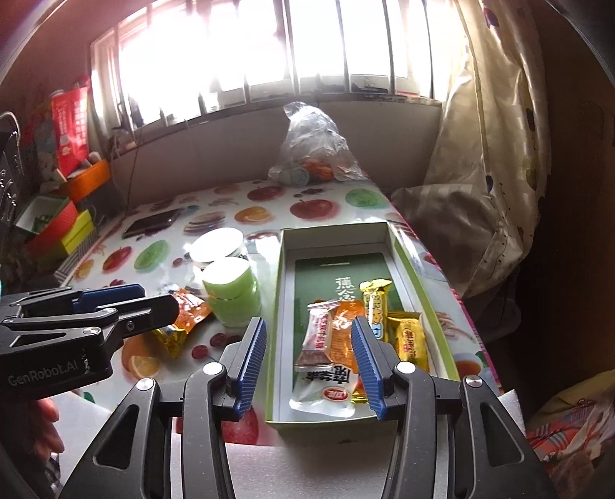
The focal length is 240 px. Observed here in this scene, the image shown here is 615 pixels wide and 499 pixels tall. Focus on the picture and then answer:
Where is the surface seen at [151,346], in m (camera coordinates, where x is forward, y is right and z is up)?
(0.228, -0.188, -0.103)

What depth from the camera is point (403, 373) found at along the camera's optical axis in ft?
0.238

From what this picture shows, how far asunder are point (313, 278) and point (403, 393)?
0.736 feet

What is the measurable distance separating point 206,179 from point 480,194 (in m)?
0.775

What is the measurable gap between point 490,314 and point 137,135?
122.0 cm

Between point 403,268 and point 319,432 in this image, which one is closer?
point 319,432

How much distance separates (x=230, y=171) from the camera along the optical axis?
2.091ft

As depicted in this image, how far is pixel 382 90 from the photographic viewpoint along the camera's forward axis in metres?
0.542

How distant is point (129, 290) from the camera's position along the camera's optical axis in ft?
0.449

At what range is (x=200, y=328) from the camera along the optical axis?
9.72 inches

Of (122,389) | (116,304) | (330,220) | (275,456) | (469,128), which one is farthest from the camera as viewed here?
(469,128)

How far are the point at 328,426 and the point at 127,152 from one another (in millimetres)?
889

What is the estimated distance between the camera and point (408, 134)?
591 millimetres

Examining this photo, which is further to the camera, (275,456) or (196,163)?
(196,163)

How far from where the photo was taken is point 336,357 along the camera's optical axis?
0.645 ft

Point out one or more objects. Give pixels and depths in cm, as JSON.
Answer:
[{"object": "gold bar", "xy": [375, 303], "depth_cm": 21.9}, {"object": "orange packet", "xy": [344, 330], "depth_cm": 21.9}, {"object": "green jar", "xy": [231, 288], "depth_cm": 21.1}, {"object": "white-and-red candy packet", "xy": [317, 338], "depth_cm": 19.5}, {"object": "yellow packet", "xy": [411, 342], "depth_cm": 18.1}, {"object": "green box", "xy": [408, 261], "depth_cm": 24.8}]

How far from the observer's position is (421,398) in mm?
59

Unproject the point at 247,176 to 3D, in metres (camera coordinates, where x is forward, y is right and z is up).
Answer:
(0.646, -0.173, 0.249)
